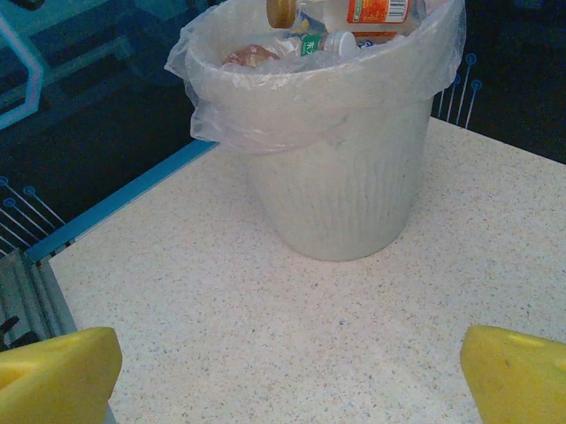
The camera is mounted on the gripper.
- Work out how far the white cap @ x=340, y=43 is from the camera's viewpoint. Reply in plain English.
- The distance from the camera to the white cap @ x=340, y=43 comes out to 34.0 cm.
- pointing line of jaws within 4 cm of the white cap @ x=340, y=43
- No.
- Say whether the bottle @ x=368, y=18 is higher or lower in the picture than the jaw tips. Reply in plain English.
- The bottle @ x=368, y=18 is higher in the picture.
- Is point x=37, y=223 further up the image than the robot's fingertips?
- Yes.
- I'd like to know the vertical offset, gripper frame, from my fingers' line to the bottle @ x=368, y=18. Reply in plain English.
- In the eye-in-hand camera, the up/down gap between the gripper's aim and the bottle @ x=368, y=18 is 9.9 cm up.
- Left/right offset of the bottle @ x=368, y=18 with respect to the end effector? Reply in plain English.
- The horizontal offset in the image from the tool tip to the bottle @ x=368, y=18 is 8.5 cm right.
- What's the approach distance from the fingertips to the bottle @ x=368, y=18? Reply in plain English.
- Depth-wise, along the approach, the bottle @ x=368, y=18 lies in front of the fingers by 34.8 cm.
